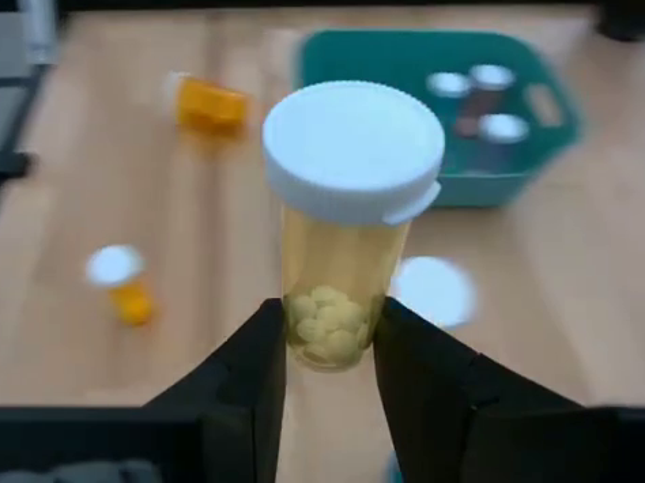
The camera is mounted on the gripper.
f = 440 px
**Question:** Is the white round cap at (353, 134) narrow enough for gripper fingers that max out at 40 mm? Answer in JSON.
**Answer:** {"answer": true}

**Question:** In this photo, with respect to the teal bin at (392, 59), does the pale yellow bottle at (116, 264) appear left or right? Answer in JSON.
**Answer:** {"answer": "left"}

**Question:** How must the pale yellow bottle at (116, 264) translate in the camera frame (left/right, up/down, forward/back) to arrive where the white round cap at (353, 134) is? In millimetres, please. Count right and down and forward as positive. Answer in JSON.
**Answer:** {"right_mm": 106, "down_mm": -29, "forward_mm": -191}

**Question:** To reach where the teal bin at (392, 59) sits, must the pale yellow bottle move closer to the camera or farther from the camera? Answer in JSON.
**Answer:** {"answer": "farther"}

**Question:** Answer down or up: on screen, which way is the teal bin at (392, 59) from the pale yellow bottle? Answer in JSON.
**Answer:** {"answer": "up"}

